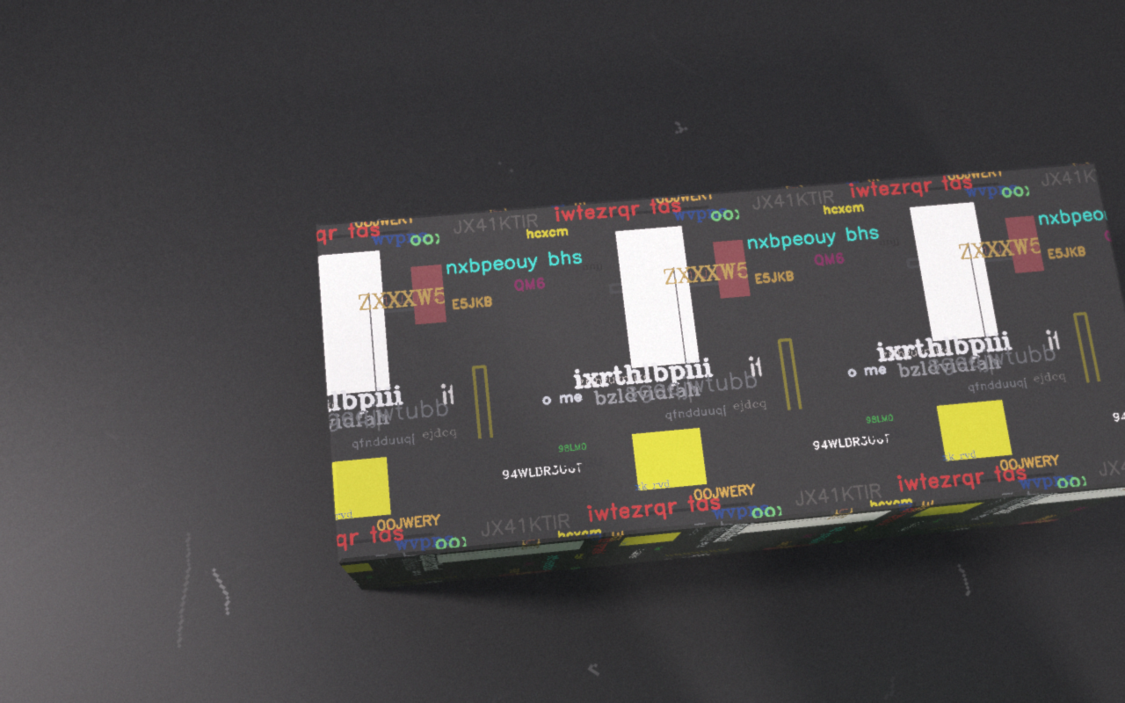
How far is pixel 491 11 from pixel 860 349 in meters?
0.158

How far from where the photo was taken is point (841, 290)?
331 mm

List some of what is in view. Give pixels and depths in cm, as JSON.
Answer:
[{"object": "box", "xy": [720, 372], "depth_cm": 32.4}]

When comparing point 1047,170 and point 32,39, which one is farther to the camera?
point 32,39

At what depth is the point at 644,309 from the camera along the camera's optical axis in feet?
1.073

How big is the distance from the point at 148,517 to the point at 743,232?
16.9cm

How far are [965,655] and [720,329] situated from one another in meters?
0.120

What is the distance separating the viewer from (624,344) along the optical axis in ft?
1.065

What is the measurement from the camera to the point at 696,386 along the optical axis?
1.060ft

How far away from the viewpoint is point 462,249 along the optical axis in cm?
32.8

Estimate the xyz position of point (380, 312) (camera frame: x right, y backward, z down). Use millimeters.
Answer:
(-41, -323, -9)

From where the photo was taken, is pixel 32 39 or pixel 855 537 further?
pixel 32 39

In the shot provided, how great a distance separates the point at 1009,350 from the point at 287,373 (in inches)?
7.24

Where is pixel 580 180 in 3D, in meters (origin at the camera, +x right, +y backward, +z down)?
(0.005, -0.403, -0.048)

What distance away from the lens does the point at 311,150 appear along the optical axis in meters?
0.401

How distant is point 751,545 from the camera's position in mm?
364

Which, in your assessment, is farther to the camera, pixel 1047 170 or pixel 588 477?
pixel 1047 170

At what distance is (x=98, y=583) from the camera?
1.209ft
